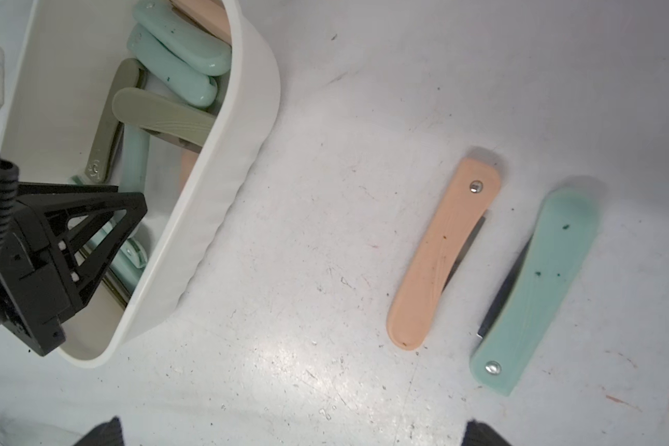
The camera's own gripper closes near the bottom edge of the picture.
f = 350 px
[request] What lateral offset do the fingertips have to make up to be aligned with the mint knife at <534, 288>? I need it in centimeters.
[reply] Right by 11.2 centimeters
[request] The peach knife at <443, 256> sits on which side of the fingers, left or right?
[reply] Right
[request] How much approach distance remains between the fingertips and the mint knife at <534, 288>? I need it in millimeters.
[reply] Approx. 75 millimeters
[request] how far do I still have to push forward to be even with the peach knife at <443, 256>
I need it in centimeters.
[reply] Approx. 9.5 centimeters
